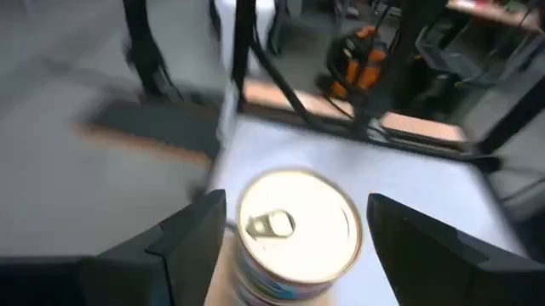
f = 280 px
Am I, at my fingertips, closer than 4 inches to the can at x=300, y=226? (Y/N)
Y
